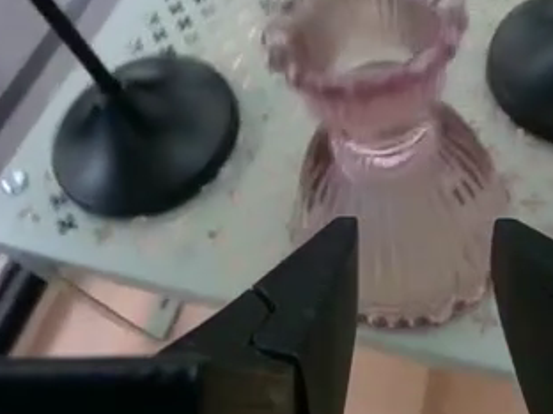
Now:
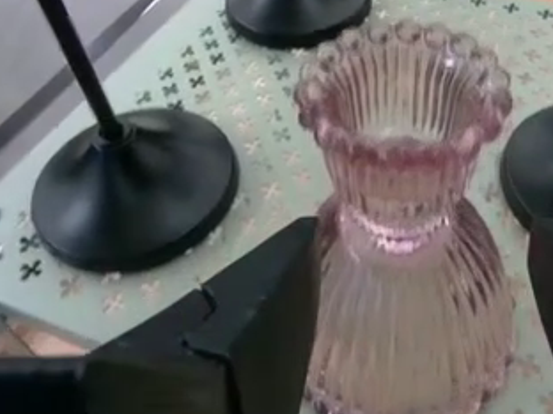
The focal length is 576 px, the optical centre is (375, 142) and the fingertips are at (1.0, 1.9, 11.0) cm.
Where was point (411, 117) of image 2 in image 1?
[378, 42]
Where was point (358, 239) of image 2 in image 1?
[350, 160]
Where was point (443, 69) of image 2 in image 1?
out of view
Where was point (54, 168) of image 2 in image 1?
[65, 131]
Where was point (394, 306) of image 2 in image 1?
[391, 214]
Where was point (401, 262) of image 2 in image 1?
[392, 174]
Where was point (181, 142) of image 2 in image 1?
[177, 87]
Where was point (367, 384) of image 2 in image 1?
[379, 284]
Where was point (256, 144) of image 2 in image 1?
[249, 77]
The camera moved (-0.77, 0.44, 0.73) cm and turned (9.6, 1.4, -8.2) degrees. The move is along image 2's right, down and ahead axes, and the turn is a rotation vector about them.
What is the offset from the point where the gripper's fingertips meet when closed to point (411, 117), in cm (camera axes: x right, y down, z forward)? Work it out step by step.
In image 1: (378, 42)
Lens distortion: small
Without the rotation = (378, 42) rotated by (-9.6, -1.4, 8.2) degrees = (371, 140)
Parallax in x = 371 - 411 = -40 px
Pixels from centre = 371 - 375 = -4 px
Depth = (focal length * move right - pixels from centre * move ahead) / parallax = (576 * (-0.77) - (-4) * 0.73) / (-40) = (-443.52 - (-2.92)) / (-40) = -440.6 / (-40) = 11.0 cm
Right of the camera = (x - centre x) * depth / focal length = (411 - 375) * 11.0 / 576 = 0.7 cm
Down from the camera = (y - centre y) * depth / focal length = (117 - 142) * 11.0 / 576 = -0.5 cm
From the fingertips = (right, down, depth) - fingertips = (0.7, -0.5, 11.0) - (1.0, 1.9, 11.0) = (-0.3, -2.4, 0.0) cm
If I closed now, would that point be between the fingertips? no
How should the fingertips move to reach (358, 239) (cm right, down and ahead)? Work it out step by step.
In image 1: (350, 160)
Lens distortion: small
Without the rotation = (350, 160) rotated by (-9.6, -1.4, 8.2) degrees = (326, 253)
Parallax in x = 326 - 358 = -32 px
Pixels from centre = 326 - 375 = -49 px
Depth = (focal length * move right - pixels from centre * move ahead) / parallax = (576 * (-0.77) - (-49) * 0.73) / (-32) = (-443.52 - (-35.77)) / (-32) = -407.75 / (-32) = 12.7 cm
Right of the camera = (x - centre x) * depth / focal length = (358 - 375) * 12.7 / 576 = -0.4 cm
Down from the camera = (y - centre y) * depth / focal length = (239 - 142) * 12.7 / 576 = 2.1 cm
From the fingertips = (right, down, depth) - fingertips = (-0.4, 2.1, 12.7) - (1.0, 1.9, 11.0) = (-1.4, 0.2, 1.7) cm
If I closed now, would that point be between the fingertips? no
